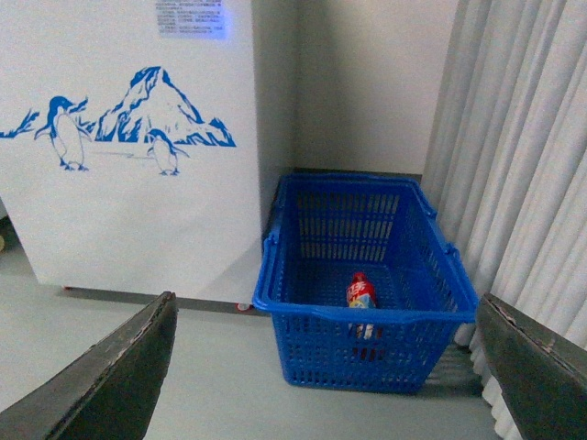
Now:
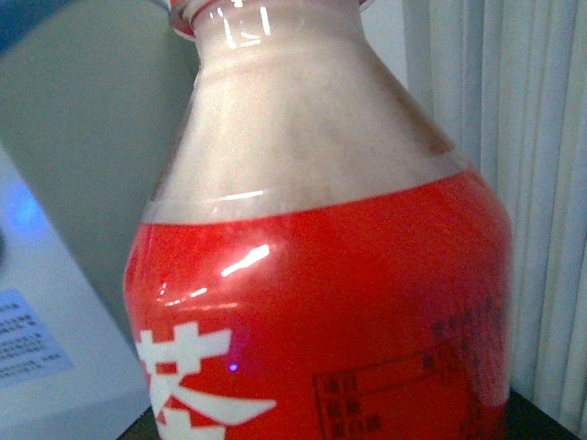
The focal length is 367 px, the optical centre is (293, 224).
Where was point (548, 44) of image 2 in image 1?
out of view
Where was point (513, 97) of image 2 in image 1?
out of view
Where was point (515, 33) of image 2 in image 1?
out of view
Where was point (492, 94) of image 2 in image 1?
out of view
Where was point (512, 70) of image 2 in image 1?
out of view
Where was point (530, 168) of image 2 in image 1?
out of view
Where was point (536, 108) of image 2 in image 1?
out of view
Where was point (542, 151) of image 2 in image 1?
out of view
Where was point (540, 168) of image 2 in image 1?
out of view
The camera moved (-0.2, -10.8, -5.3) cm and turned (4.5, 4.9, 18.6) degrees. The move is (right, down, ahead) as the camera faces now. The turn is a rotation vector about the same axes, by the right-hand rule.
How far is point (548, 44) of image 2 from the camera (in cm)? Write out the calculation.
Match in image 1: out of view, so can't triangulate
Estimated depth ≈ 36.7 cm
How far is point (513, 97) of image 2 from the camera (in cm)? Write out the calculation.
Match in image 1: out of view, so can't triangulate
Estimated depth ≈ 43.7 cm
